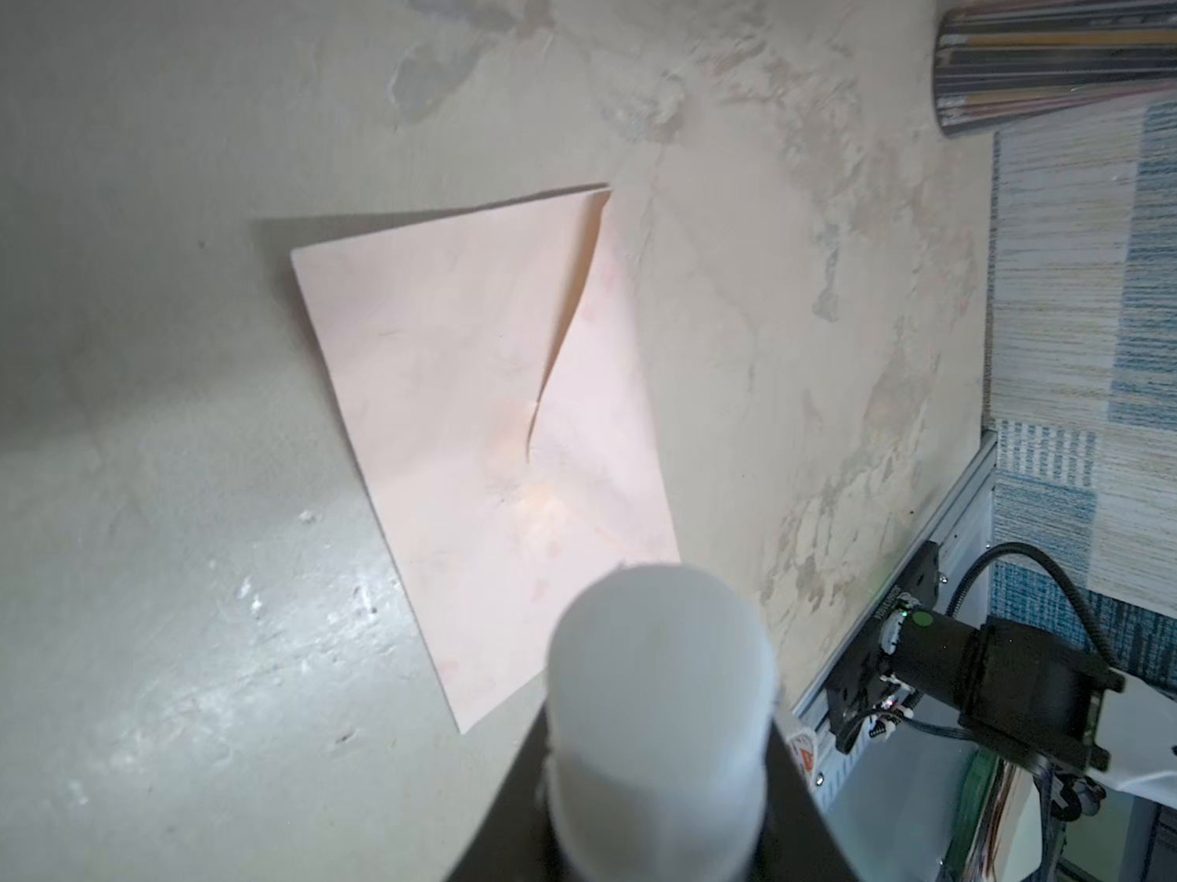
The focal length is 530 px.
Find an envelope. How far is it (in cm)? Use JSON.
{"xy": [474, 315], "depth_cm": 17.1}
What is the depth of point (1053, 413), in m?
0.592
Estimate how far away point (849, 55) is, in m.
0.303
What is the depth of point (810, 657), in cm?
37.4
